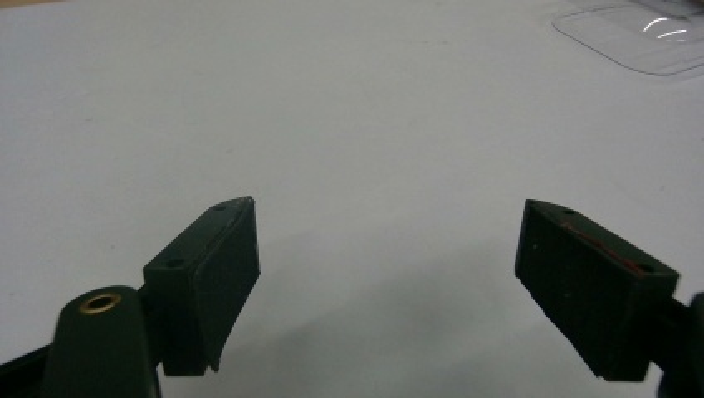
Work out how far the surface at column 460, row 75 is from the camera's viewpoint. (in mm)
224 mm
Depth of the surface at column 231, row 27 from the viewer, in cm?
26.2 cm
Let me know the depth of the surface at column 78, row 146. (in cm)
17.8 cm
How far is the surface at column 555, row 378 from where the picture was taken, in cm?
11.1 cm
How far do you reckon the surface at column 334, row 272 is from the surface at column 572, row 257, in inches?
3.2 in
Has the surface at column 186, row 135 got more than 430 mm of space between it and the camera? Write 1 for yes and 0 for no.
0
